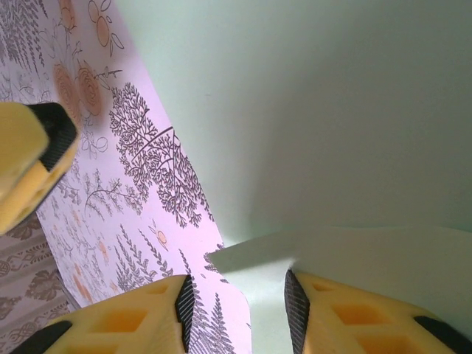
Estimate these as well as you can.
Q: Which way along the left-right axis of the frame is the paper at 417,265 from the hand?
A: right
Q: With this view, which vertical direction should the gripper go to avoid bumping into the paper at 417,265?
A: down
